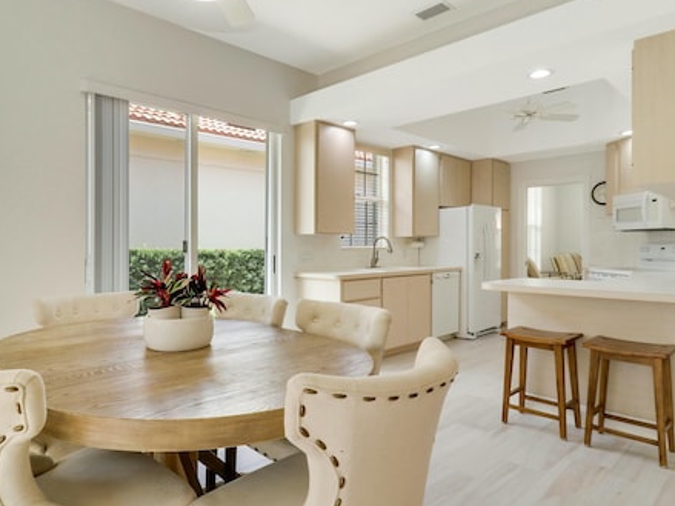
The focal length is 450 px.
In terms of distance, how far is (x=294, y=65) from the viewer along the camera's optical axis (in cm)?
442

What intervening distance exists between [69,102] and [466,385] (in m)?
3.70

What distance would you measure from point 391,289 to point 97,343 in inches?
132

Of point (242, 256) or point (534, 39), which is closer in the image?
point (534, 39)

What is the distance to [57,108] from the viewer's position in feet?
9.48

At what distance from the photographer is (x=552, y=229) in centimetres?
974

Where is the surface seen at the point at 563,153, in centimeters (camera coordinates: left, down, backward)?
(-295, -132, -621)

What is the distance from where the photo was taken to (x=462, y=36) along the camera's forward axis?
358 cm

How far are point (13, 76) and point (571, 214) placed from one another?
9859mm

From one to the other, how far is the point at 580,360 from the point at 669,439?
60 centimetres

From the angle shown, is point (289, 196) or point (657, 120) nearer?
point (657, 120)

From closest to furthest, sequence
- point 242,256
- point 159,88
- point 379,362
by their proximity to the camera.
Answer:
point 379,362 → point 159,88 → point 242,256

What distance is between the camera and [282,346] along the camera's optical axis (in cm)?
175

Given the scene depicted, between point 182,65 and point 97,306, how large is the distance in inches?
83.8

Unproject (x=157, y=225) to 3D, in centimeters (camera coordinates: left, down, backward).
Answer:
(143, -22, -345)

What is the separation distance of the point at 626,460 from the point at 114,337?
8.87 ft

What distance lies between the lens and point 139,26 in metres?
3.30

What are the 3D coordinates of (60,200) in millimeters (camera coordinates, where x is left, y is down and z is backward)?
(1885, -355, -2907)

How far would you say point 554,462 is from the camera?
2.50 meters

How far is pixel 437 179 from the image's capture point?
5958mm

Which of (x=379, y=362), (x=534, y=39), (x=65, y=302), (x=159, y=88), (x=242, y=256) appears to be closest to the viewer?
(x=379, y=362)

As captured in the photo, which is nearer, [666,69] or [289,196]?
[666,69]

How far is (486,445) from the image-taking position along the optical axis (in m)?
2.69
